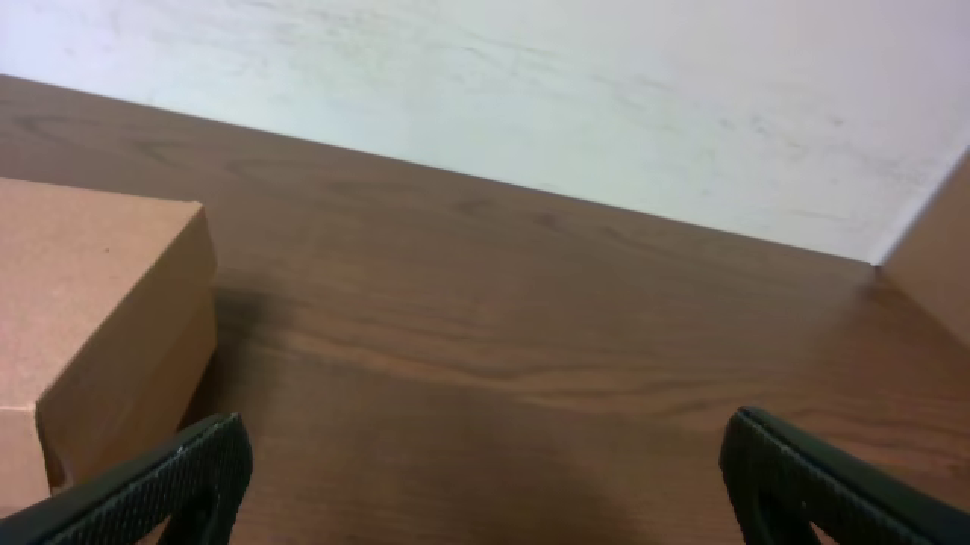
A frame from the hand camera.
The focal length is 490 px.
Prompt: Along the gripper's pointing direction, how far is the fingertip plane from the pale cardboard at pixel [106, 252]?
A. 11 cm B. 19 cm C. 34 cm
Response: A

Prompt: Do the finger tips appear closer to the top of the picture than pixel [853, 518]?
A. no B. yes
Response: B

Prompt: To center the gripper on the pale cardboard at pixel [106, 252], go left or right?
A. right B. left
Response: B

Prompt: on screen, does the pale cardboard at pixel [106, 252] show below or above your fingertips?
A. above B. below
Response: A

